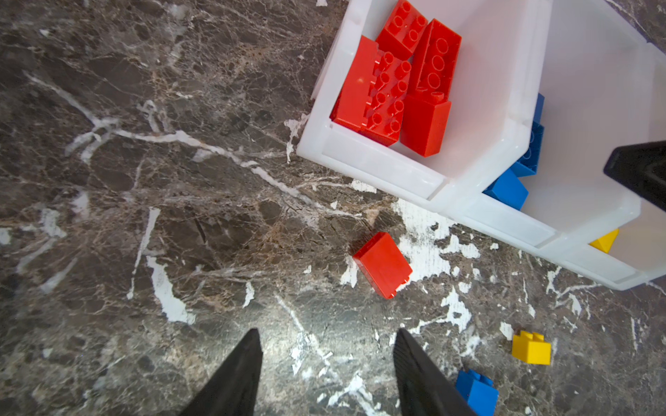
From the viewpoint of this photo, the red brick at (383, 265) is 18.9 cm away.
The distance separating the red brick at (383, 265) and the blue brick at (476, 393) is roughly 14.0 cm.
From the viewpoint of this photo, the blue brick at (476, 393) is 21.1 cm away.
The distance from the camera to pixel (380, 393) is 19.9 cm.
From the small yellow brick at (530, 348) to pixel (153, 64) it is 38.9 cm.
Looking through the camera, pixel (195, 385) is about 15.7 cm away.
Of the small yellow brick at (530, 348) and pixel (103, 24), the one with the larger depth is the small yellow brick at (530, 348).
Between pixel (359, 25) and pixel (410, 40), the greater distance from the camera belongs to pixel (410, 40).
